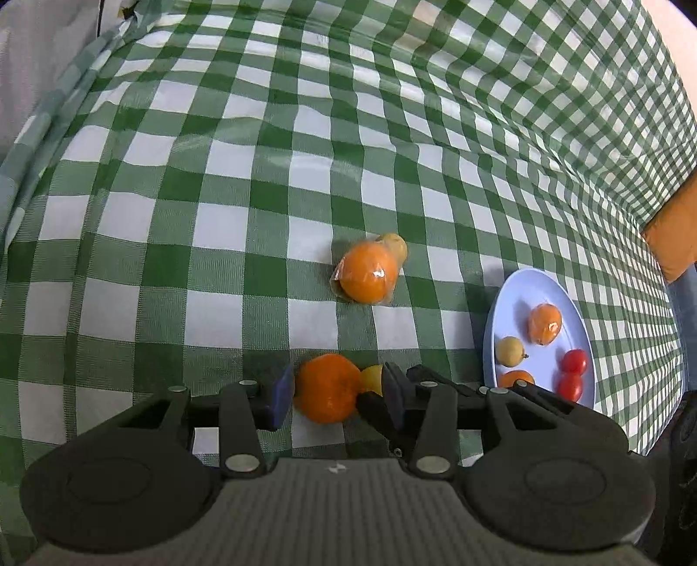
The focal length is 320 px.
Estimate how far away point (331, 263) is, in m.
0.222
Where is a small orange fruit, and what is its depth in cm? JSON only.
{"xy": [327, 382], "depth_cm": 16.1}
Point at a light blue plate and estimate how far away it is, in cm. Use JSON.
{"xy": [528, 288], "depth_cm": 28.8}
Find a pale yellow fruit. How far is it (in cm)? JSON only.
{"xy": [509, 348], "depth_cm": 23.8}
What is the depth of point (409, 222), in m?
0.270
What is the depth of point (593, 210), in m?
0.510
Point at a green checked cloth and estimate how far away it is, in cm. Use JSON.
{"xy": [187, 197], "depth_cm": 18.9}
